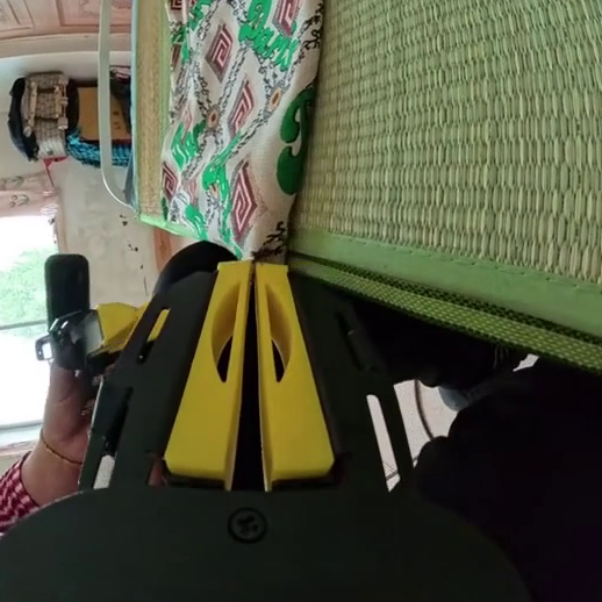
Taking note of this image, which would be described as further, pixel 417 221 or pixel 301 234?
pixel 301 234

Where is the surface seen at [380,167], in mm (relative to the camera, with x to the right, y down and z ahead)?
(41, -65, 155)

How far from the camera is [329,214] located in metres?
0.191

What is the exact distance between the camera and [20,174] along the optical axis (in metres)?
2.212

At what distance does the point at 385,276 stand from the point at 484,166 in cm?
7.0

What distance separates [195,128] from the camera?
339 millimetres

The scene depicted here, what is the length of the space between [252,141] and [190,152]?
0.636 feet

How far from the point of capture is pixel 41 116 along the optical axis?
1.610 meters

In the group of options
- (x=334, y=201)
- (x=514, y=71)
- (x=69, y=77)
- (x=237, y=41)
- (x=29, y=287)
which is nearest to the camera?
(x=514, y=71)

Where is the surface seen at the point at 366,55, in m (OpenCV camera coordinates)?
(0.040, -0.131, 0.147)

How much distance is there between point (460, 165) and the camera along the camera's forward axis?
0.391 ft

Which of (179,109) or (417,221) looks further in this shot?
(179,109)

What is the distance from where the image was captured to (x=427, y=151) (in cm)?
13.1

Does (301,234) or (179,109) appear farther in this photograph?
(179,109)

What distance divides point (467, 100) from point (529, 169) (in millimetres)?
39

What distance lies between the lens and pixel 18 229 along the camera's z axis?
8.153 feet

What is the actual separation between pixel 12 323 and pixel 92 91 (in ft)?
8.810

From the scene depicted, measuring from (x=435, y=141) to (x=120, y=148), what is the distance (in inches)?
113.81

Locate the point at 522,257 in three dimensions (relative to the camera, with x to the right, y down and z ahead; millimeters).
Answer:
(80, -14, 105)

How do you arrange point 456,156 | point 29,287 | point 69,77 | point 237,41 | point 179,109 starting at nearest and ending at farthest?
point 456,156, point 237,41, point 179,109, point 69,77, point 29,287

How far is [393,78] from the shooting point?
0.449 ft

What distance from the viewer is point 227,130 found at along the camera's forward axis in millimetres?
283

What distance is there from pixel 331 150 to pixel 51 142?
2675 millimetres
